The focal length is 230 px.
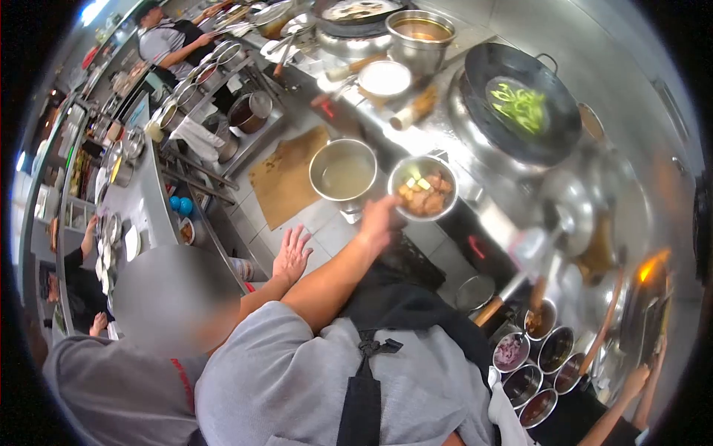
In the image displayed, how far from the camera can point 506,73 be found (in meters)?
0.57

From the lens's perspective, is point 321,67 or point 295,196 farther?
point 295,196

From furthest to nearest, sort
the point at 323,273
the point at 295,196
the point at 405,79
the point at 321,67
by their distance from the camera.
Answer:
the point at 295,196
the point at 321,67
the point at 405,79
the point at 323,273

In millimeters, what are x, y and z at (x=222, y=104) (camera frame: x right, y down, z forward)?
(-1204, -1062, 1484)

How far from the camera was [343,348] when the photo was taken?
20.0cm

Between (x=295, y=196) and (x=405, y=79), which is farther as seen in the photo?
(x=295, y=196)

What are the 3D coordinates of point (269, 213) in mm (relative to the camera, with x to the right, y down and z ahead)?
(-675, -106, 1576)

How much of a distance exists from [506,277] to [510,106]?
24.10 inches

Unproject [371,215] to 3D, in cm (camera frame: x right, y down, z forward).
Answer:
(1.9, -2.4, 45.4)

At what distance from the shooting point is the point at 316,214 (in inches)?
57.89

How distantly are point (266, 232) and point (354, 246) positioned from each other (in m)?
1.32

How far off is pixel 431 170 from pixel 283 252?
451mm

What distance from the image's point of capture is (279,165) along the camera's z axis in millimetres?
1590

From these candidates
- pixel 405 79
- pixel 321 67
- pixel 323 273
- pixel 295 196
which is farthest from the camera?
pixel 295 196

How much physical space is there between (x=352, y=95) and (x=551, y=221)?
30.90 inches

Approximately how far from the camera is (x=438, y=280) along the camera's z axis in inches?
53.42

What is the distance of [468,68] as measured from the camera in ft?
1.61

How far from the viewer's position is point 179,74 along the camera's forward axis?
2.879 ft

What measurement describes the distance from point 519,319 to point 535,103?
2.476 feet

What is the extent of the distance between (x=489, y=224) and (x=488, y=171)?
20.6 centimetres

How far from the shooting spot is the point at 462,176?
2.001ft

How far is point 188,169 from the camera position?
124.0 cm
